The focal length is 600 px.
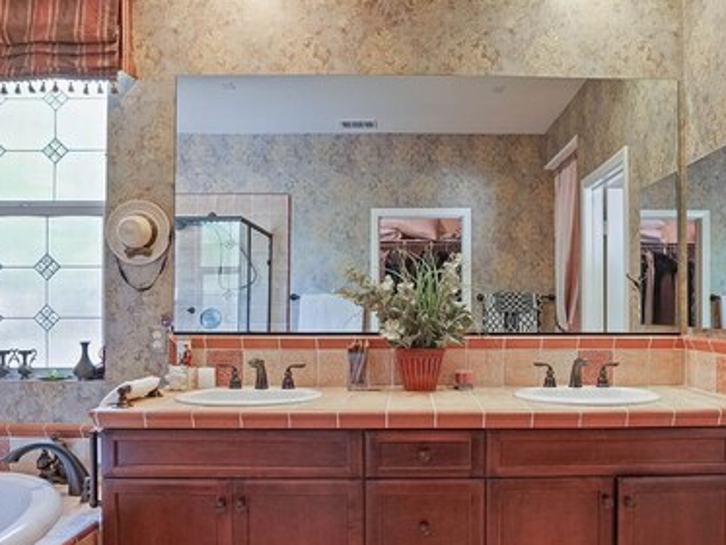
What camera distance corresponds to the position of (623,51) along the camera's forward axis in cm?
239

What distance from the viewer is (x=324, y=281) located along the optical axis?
7.98ft

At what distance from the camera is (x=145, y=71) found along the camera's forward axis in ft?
8.34

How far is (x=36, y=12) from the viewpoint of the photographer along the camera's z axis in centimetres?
248

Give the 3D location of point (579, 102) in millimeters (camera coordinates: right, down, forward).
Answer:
(881, -685, 2410)

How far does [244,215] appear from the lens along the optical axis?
2474mm

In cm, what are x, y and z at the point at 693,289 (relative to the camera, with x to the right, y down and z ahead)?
(128, 6, 221)

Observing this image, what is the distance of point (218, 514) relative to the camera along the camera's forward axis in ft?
6.05

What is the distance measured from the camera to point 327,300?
2432 millimetres

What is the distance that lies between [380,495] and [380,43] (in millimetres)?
1717

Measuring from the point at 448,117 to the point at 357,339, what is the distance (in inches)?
38.2

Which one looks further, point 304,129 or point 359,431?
point 304,129

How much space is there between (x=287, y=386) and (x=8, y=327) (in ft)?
4.11

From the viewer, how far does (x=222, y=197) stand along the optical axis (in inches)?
97.6

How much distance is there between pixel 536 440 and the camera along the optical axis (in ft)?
5.83

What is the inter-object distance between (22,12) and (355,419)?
6.61 ft

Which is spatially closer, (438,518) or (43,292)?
(438,518)

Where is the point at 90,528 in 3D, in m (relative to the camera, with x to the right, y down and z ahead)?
(-0.83, 0.79, 1.88)

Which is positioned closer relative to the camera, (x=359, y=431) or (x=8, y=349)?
(x=359, y=431)

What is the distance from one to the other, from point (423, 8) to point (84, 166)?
5.06 ft

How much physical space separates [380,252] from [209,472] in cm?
104
